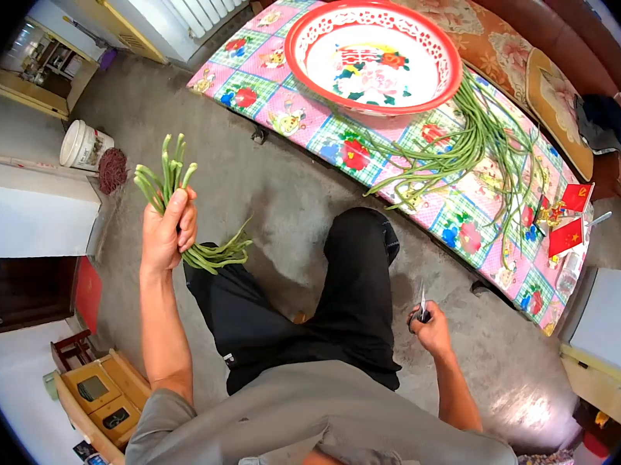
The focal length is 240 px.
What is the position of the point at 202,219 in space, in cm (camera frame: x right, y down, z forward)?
(-50.8, -6.1, 103.9)

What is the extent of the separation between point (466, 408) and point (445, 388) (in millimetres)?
69

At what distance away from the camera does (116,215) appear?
108.9 cm

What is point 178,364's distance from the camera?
1.054 ft

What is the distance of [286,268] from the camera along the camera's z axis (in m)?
0.95

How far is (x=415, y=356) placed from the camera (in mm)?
891

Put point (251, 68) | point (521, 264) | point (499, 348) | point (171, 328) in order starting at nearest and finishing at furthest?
point (171, 328) < point (521, 264) < point (251, 68) < point (499, 348)

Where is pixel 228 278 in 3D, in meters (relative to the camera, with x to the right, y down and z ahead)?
(-0.198, 0.111, 0.546)

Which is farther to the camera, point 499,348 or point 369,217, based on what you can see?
point 499,348

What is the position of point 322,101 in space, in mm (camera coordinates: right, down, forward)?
(24, -282, 457)

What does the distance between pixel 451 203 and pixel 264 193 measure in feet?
2.47

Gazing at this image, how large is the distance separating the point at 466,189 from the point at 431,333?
1.035 ft

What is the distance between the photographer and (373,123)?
442 mm

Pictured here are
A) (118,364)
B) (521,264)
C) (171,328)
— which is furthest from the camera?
(118,364)

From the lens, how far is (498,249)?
403 mm

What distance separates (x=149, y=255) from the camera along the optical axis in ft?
0.91

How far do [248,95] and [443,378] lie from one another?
762 millimetres

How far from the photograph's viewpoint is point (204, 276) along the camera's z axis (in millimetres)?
532

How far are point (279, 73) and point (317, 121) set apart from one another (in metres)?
0.18

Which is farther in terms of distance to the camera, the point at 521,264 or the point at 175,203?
the point at 521,264

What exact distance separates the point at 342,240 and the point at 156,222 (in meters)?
0.34

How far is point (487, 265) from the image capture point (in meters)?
0.41

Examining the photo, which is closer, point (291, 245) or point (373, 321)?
point (373, 321)
